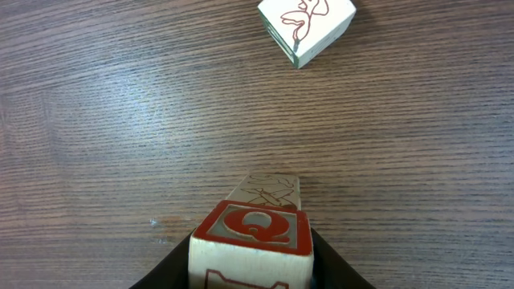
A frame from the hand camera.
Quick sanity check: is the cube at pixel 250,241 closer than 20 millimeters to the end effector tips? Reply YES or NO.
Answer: NO
